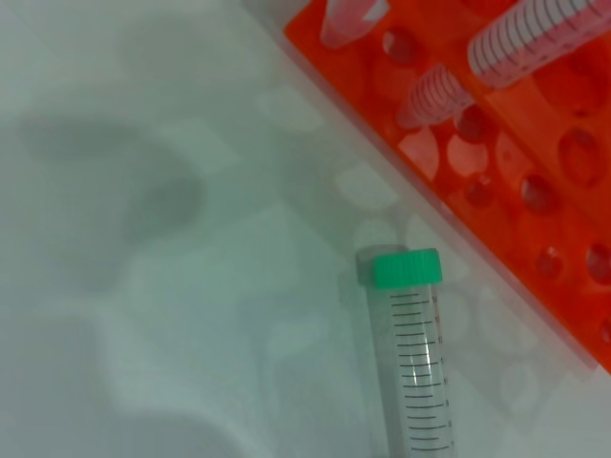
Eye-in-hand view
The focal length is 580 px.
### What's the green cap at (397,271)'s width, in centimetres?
1.1 cm.

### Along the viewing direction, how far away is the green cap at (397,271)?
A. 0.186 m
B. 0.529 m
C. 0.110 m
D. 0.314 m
A

